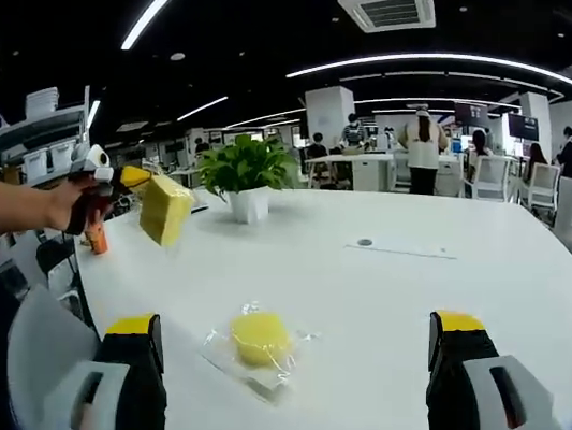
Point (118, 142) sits 5.05m from the camera.
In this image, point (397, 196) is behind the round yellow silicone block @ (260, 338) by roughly 0.77m.
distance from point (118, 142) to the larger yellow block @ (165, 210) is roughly 7.07m
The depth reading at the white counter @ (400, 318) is 0.30m.
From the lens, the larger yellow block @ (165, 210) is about 0.27m away.
